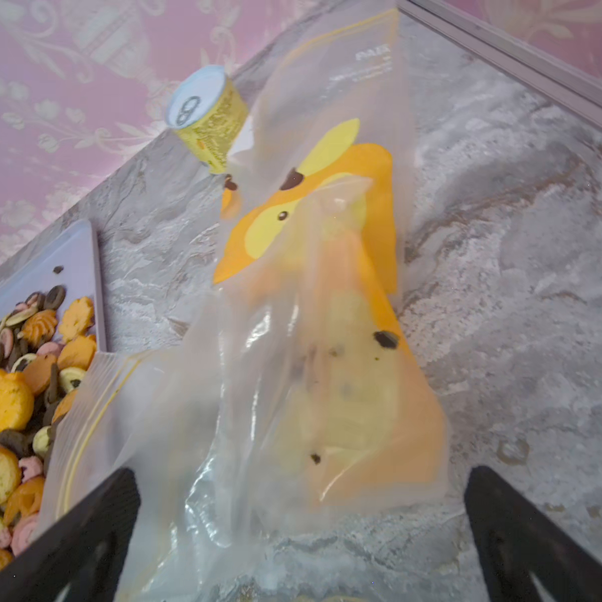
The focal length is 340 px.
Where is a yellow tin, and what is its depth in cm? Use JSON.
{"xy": [208, 117], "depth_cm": 31.2}
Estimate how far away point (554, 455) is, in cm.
15.9
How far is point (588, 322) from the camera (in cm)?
17.4
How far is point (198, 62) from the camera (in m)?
0.456
